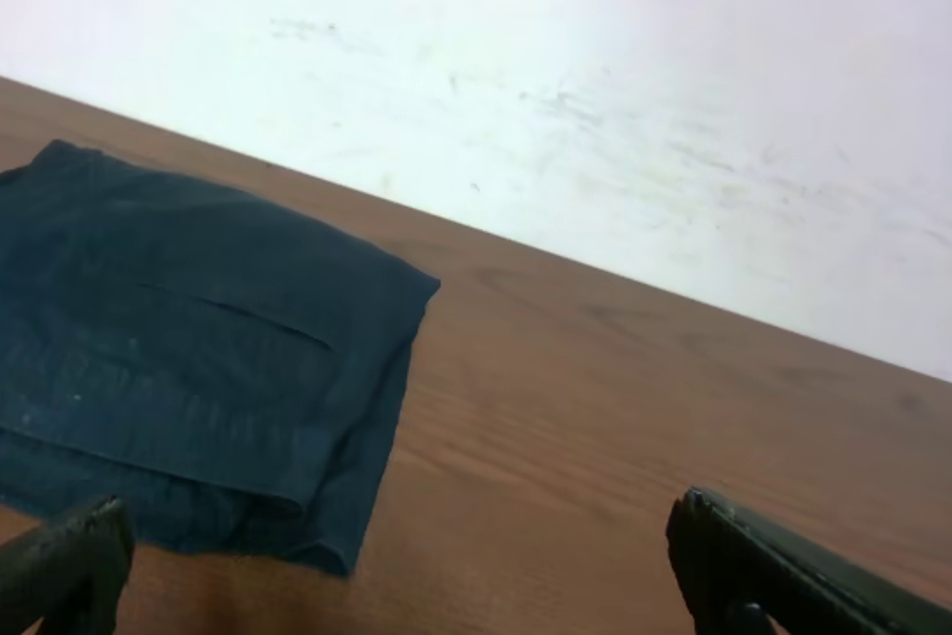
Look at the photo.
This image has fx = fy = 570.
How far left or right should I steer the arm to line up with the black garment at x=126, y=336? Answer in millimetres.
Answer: 130 millimetres left
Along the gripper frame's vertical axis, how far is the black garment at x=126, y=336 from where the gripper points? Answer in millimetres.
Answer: 54 millimetres down
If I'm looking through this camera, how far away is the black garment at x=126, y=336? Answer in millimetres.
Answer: 270 millimetres
